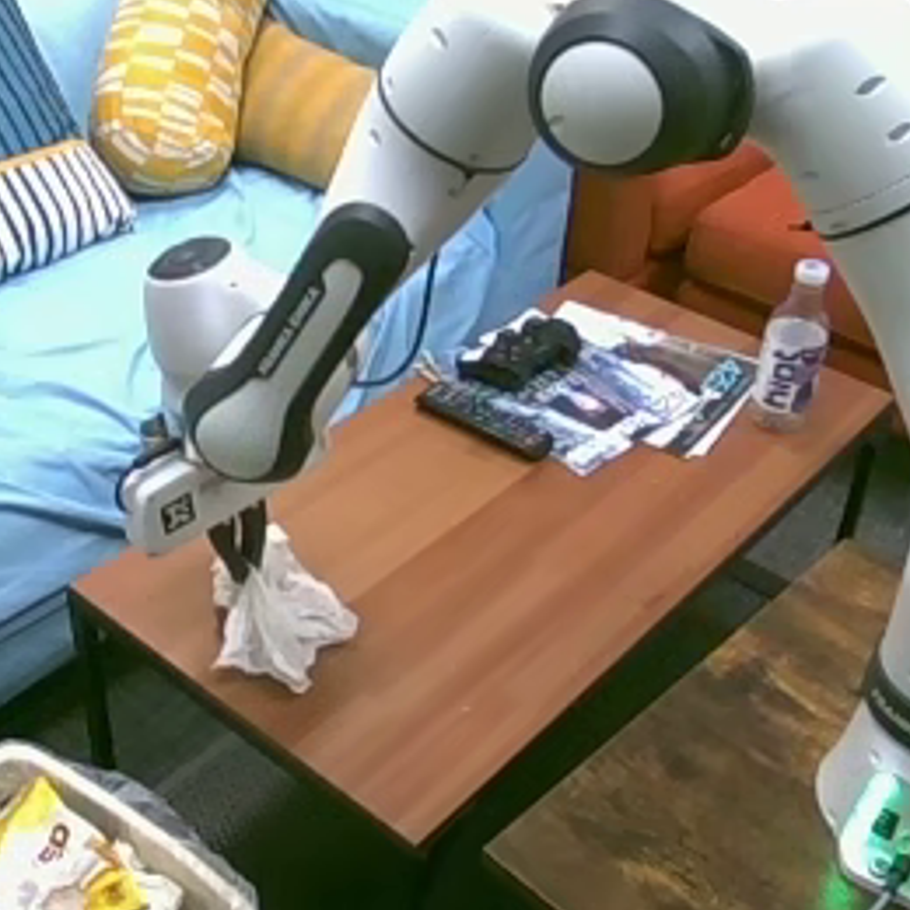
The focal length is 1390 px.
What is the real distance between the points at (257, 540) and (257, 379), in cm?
31.2
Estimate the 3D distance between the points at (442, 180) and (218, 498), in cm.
40.7
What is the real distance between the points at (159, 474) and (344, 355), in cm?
26.4
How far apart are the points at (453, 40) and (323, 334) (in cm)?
21.3
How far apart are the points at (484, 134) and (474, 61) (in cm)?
4.8
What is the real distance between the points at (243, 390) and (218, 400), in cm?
2.3
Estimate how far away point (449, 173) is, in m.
0.891
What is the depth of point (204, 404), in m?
1.004
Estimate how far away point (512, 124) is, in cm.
86.6
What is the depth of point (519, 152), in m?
0.892
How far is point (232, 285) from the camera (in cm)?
105.9
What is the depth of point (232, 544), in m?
1.237
